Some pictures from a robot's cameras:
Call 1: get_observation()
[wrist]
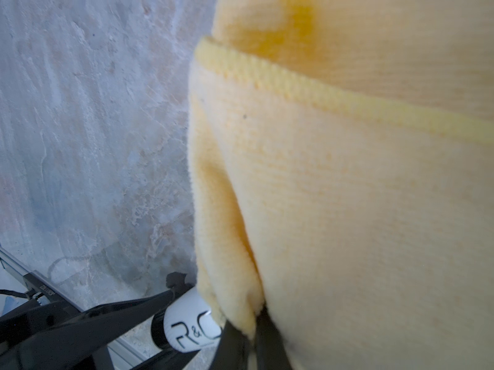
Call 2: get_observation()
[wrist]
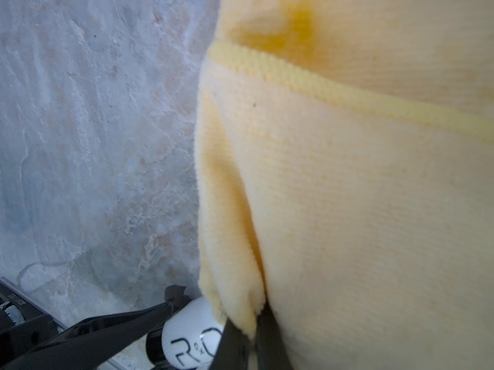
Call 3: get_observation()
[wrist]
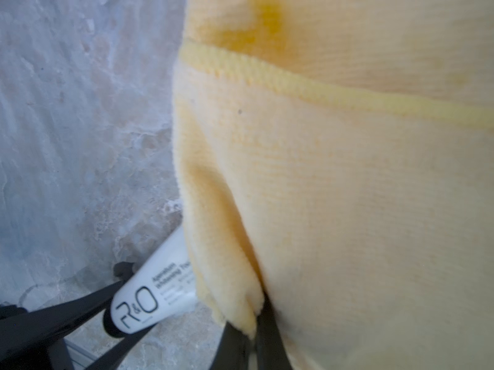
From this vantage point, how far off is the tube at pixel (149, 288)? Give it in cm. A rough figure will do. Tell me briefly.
12 centimeters or so.
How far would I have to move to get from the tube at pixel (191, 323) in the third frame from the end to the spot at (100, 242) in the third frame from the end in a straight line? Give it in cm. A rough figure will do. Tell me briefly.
That's roughly 16 centimeters.
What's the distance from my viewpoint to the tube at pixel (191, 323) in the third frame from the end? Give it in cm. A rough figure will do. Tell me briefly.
I'd estimate 12 centimeters.
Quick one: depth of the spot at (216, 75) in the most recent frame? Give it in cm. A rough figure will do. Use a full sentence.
The camera is 6 centimeters from the spot at (216, 75) in the most recent frame.
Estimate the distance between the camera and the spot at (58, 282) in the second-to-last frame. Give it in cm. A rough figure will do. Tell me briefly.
It's about 25 centimeters away.
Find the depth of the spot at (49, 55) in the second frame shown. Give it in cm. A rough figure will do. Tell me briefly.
Somewhere near 15 centimeters.
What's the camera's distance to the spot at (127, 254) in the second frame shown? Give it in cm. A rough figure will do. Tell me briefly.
Close to 17 centimeters.
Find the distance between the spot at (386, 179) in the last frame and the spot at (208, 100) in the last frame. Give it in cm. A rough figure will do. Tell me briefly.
Roughly 6 centimeters in a straight line.
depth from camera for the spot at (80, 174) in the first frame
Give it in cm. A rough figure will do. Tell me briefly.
It's roughly 20 centimeters from the lens.
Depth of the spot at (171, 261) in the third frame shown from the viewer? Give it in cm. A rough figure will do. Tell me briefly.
I'd say 12 centimeters.
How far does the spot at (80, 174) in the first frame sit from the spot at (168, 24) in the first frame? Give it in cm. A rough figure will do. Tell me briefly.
~16 centimeters
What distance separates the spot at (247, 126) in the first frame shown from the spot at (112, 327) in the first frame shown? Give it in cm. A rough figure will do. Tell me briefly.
About 13 centimeters, straight-line.
